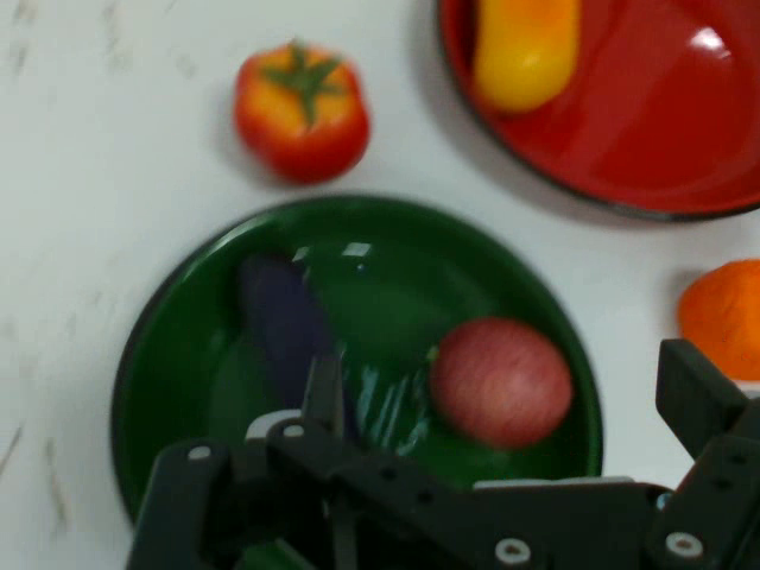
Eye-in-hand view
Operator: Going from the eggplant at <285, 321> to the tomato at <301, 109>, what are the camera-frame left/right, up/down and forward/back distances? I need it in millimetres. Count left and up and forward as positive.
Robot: -4, 103, 30
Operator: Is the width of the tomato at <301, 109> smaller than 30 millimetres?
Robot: no
